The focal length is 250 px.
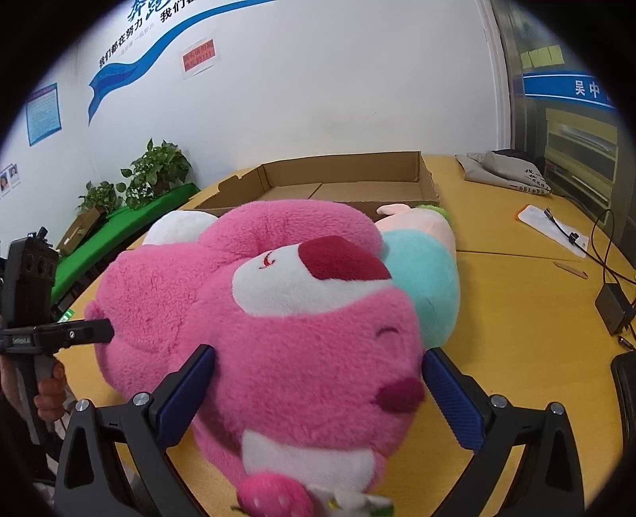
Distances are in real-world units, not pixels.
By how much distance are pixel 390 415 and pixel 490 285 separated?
0.259 meters

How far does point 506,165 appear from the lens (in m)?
0.538

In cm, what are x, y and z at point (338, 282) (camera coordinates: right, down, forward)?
(0.8, 0.4, 10.6)

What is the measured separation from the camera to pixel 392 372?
0.292 feet

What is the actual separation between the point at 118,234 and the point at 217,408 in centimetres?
124.5

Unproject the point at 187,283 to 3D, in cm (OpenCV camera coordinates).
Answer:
(-8.4, 0.6, 13.8)

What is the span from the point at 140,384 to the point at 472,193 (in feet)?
2.223

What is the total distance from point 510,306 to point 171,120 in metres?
1.700

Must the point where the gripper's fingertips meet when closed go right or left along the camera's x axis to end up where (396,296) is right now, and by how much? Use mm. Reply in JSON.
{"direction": "right", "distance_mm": 33}

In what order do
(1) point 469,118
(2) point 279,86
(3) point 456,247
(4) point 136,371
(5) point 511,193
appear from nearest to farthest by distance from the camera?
(4) point 136,371 < (3) point 456,247 < (5) point 511,193 < (1) point 469,118 < (2) point 279,86

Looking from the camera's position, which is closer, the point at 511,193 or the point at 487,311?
the point at 487,311

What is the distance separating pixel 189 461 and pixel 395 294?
21.7 centimetres

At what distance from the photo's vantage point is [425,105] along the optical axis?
2.496ft

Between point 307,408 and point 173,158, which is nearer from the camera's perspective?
point 307,408

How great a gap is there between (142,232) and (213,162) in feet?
1.836

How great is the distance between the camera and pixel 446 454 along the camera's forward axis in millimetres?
127

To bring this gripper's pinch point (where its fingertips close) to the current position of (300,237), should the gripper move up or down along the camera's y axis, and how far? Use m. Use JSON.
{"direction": "up", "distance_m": 0.061}

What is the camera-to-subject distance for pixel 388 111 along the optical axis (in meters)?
0.828

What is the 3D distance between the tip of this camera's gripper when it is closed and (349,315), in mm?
37

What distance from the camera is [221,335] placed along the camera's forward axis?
10.7cm

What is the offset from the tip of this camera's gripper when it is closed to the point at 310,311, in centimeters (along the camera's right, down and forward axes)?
(-0.5, -2.1, -2.7)

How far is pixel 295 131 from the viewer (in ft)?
3.256

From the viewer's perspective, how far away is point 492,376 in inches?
6.59

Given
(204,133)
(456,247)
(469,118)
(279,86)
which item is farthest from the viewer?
(204,133)

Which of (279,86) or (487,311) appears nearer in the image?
(487,311)

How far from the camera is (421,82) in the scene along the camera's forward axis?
2.296 ft

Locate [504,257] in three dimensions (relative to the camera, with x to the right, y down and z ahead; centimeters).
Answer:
(28.0, -2.5, 29.2)
